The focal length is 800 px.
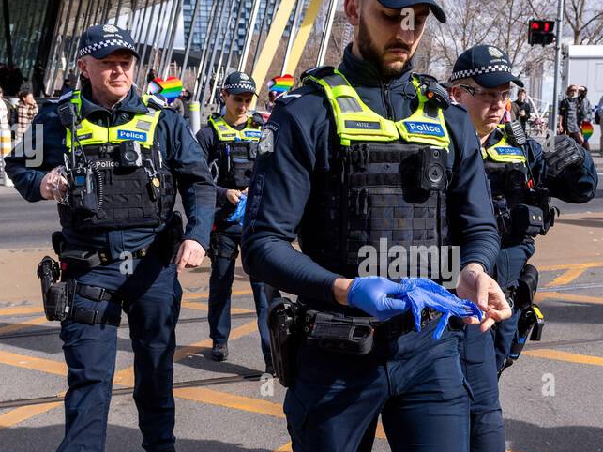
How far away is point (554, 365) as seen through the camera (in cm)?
513

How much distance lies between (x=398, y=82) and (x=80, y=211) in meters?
1.78

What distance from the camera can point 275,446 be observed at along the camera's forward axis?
4.12 m

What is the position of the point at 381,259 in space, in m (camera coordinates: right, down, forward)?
(0.21, 0.09, 2.13)

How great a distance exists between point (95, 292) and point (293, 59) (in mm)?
19564

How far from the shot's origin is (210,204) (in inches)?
152

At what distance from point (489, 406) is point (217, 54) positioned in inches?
1248

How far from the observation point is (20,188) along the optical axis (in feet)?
12.3

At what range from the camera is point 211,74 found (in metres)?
31.0

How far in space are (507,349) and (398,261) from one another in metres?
1.36

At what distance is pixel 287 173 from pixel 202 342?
410cm

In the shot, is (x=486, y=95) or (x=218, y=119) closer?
(x=486, y=95)

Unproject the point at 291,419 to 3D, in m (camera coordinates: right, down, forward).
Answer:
(-0.03, 0.54, 2.22)

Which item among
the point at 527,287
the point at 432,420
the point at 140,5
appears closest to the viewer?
the point at 432,420

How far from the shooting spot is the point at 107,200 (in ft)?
11.7

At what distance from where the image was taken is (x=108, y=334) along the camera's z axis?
3.50 metres

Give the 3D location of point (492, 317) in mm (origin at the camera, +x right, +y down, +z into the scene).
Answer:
(490, 233, 2014)

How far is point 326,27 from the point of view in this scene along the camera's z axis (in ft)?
80.2

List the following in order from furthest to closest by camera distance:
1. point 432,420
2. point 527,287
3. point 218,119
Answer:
point 218,119
point 527,287
point 432,420

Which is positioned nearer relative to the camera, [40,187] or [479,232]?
[479,232]

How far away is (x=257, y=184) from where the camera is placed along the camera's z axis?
2179mm

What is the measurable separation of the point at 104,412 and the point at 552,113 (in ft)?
70.8

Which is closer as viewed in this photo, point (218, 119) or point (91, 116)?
point (91, 116)
